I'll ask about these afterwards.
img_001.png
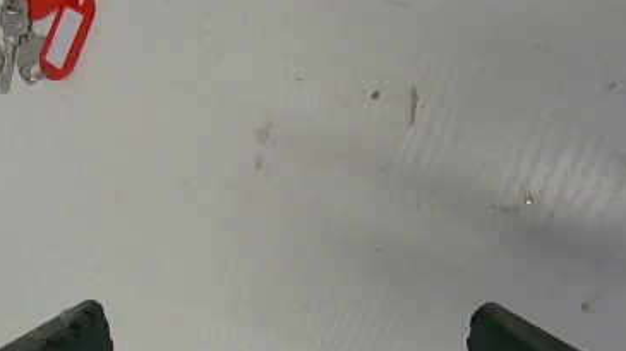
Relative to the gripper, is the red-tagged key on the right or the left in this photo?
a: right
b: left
b
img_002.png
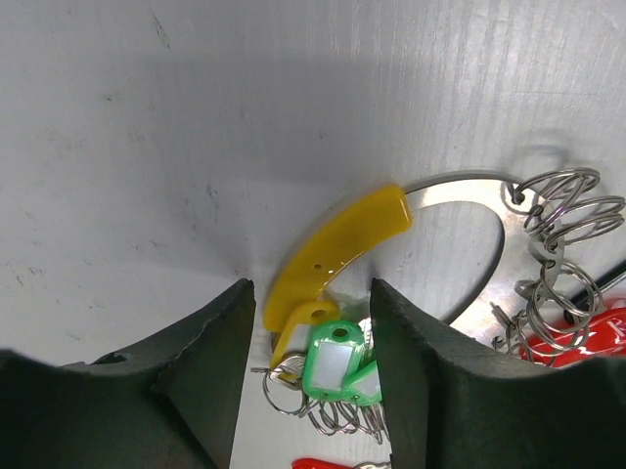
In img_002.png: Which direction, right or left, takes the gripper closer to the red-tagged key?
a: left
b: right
b
